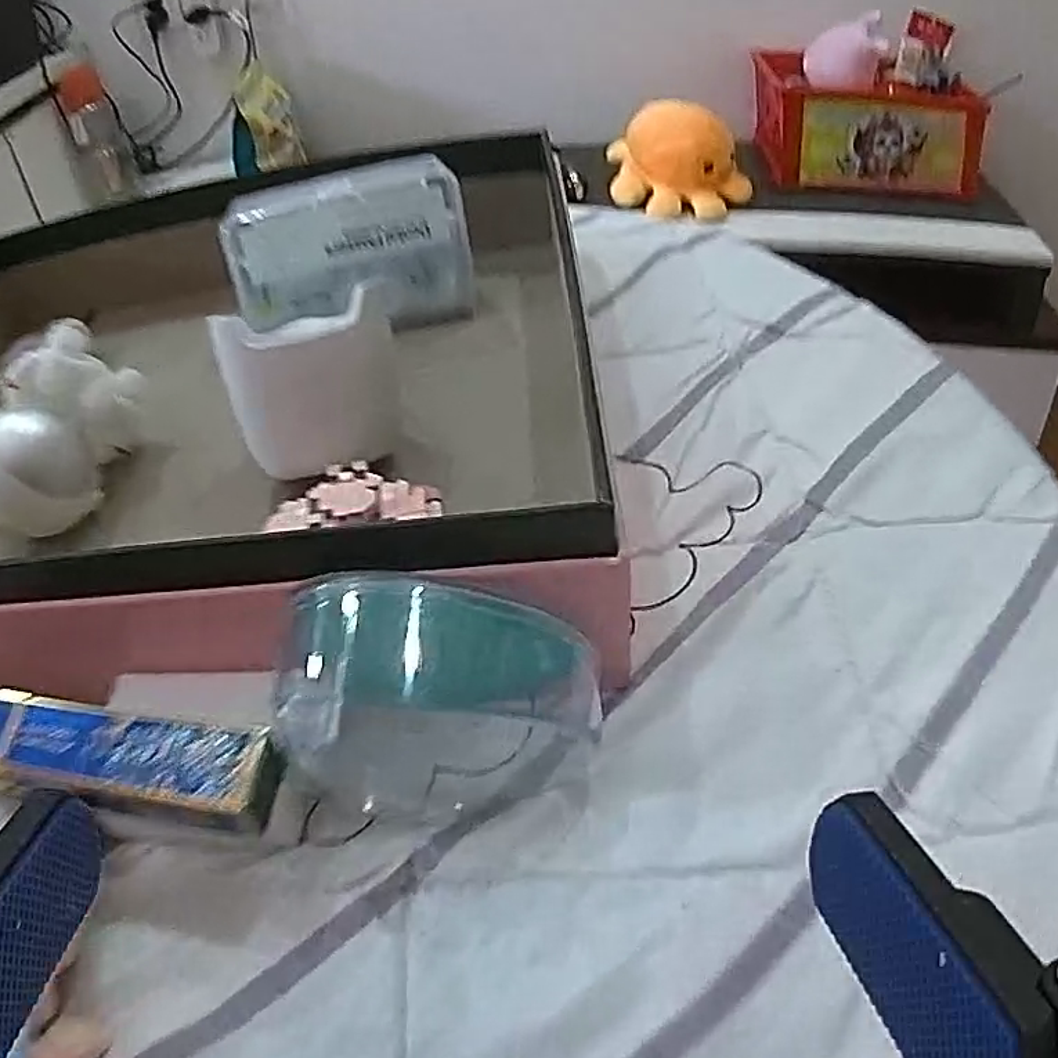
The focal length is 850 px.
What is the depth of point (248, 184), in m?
0.343
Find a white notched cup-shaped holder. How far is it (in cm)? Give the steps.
Pixel: (303, 394)
Endpoints: (229, 404), (396, 370)
Apparent span = sqrt((396 - 229)^2 + (404 - 370)^2) = 170 px
Real span: about 5.1 cm
Distance from the camera = focal length * real span / apparent span = 850 * 5.1 / 170 = 25.5 cm
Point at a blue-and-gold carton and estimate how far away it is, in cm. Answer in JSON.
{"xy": [121, 754], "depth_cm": 17.3}
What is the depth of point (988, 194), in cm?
101.2
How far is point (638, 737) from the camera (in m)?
0.193
